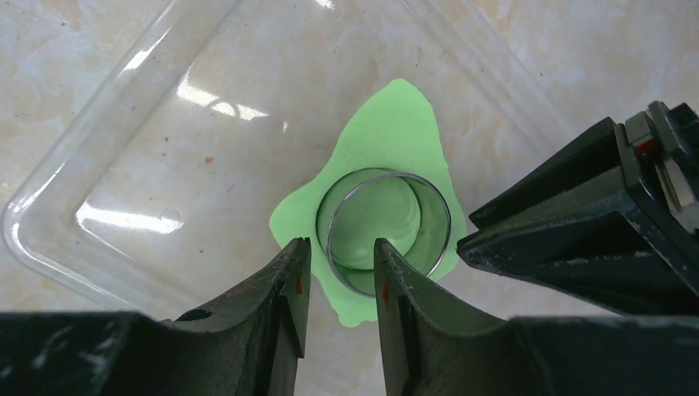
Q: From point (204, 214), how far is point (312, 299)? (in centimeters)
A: 8.4
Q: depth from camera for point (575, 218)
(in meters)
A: 0.130
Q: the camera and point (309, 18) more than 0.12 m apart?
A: Yes.
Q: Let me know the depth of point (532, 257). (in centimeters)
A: 15.7
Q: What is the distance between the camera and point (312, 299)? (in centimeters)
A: 22.3
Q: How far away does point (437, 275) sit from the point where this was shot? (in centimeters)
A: 24.1
